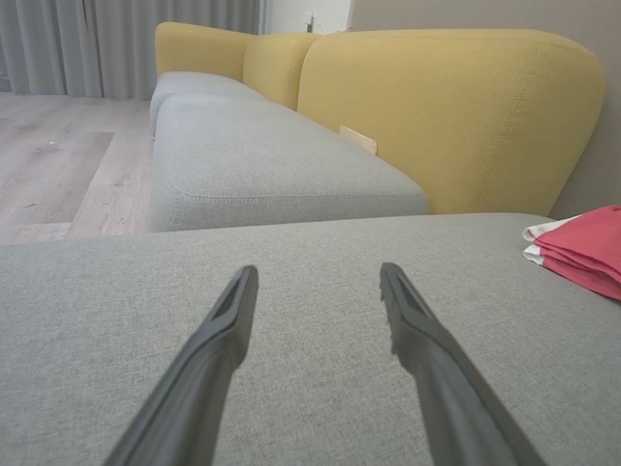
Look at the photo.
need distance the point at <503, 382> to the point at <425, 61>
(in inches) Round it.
31 in
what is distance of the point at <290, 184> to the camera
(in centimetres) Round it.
Close to 58 cm.
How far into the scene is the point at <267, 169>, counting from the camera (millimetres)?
I'd say 595 mm.
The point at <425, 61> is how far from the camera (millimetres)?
Around 775 mm.
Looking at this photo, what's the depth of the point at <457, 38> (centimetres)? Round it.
Maybe 71 cm.
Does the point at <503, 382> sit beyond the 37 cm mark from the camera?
No.
